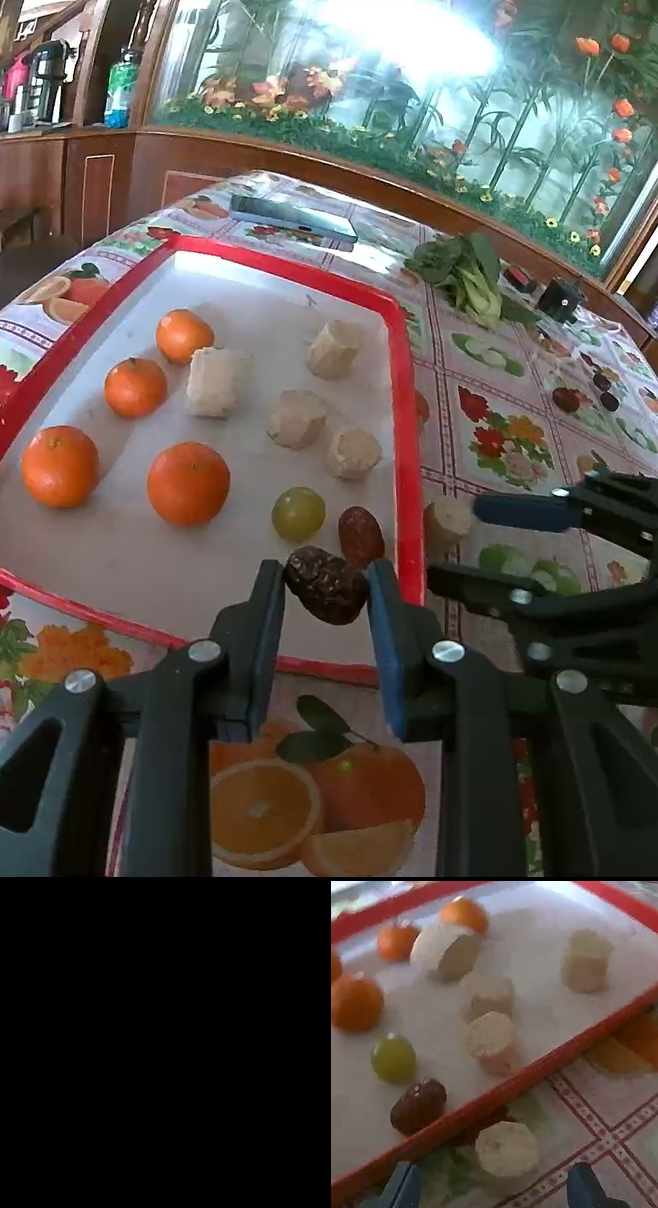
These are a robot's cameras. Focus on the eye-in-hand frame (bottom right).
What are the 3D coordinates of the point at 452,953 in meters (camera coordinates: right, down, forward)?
(-0.025, -0.056, 0.204)

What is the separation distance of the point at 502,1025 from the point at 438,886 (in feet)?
0.60

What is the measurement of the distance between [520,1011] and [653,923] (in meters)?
0.14

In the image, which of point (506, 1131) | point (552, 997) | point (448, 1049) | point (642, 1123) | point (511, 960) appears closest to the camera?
point (506, 1131)

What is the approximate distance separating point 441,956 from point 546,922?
0.11 metres

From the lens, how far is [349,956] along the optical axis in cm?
24.9

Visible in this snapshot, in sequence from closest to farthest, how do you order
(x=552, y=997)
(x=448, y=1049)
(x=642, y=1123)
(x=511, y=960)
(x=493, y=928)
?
(x=642, y=1123), (x=448, y=1049), (x=552, y=997), (x=511, y=960), (x=493, y=928)

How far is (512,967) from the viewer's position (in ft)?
0.75

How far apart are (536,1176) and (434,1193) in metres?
0.04

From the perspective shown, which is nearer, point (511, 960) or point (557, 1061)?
point (557, 1061)

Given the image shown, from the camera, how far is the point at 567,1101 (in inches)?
6.46

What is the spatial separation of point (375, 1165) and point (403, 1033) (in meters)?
0.09

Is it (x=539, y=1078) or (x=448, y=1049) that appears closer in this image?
(x=539, y=1078)

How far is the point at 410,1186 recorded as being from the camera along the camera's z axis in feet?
0.33

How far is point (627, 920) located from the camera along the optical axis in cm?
26.3

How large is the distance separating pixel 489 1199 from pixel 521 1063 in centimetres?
7.2

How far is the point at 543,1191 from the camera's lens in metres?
0.14

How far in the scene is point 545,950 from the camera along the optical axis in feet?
0.80

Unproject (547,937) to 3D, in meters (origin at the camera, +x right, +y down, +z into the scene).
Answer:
(0.041, -0.083, 0.254)

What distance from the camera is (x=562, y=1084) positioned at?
17.1 cm

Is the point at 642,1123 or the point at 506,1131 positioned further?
the point at 642,1123

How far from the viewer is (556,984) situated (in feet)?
0.71

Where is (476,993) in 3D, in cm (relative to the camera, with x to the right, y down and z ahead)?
(-1.0, -2.7, 18.0)
